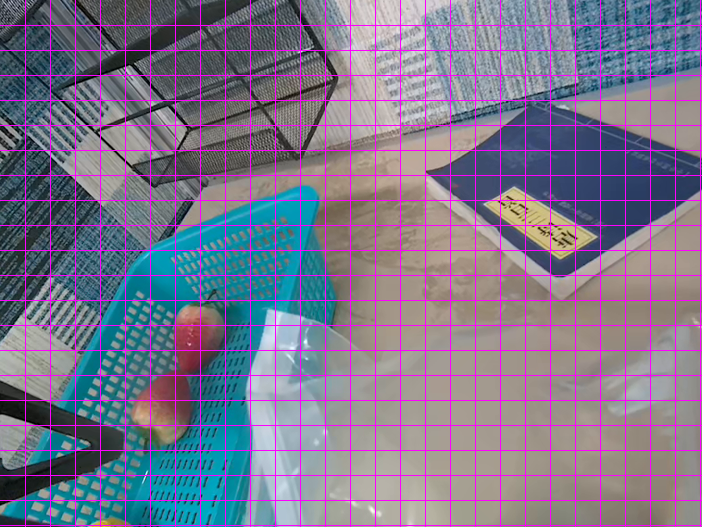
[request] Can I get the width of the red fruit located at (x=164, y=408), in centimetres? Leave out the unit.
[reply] 5.9
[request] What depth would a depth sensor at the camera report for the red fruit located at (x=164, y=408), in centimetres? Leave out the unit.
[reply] 45.8
